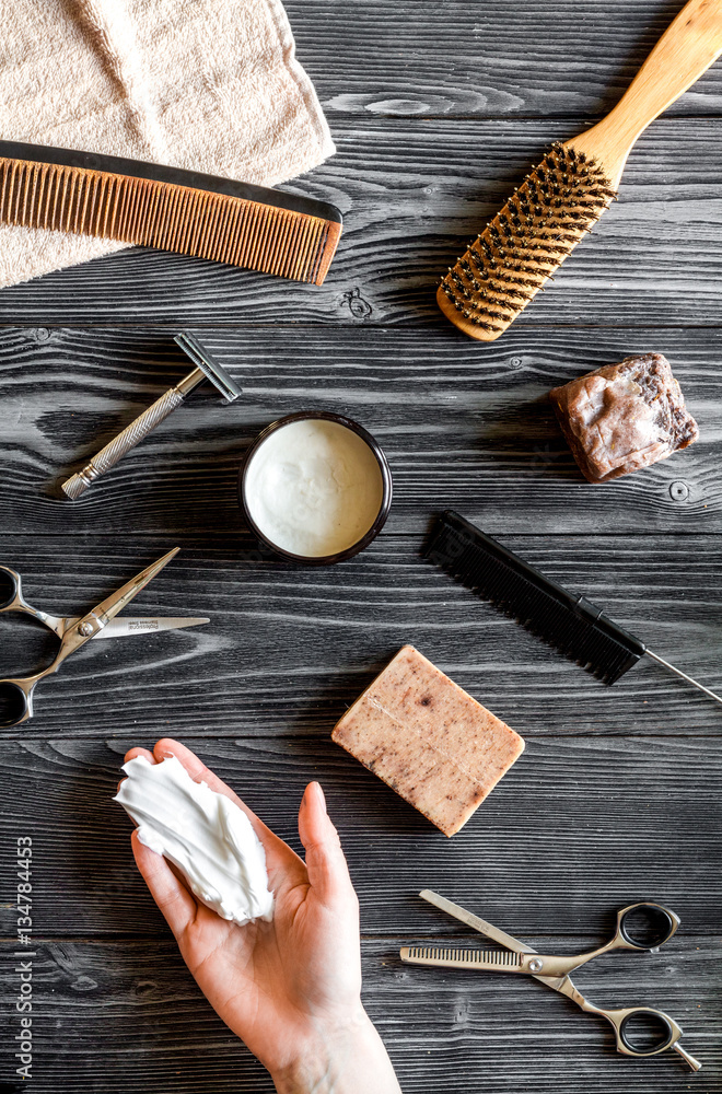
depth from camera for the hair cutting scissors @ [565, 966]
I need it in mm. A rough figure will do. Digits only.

613

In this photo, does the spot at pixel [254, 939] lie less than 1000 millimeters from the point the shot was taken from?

yes

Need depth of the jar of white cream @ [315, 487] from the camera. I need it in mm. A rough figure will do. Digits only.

596

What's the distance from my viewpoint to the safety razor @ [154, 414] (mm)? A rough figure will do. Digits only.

597

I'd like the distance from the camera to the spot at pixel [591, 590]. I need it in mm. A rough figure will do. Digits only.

621

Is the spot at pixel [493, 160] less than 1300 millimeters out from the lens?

yes

